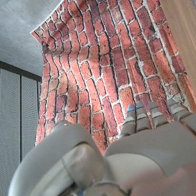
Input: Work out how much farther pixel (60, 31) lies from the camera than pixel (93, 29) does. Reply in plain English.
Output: 15 centimeters behind.
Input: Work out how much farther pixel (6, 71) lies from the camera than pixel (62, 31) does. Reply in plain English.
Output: 53 centimeters behind.
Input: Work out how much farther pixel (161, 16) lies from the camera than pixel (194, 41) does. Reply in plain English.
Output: 29 centimeters behind.
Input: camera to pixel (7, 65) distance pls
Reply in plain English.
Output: Its depth is about 155 centimeters.
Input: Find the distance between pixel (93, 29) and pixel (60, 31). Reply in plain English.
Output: They're about 29 centimeters apart.
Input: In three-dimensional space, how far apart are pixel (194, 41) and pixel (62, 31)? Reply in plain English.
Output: About 93 centimeters, straight-line.
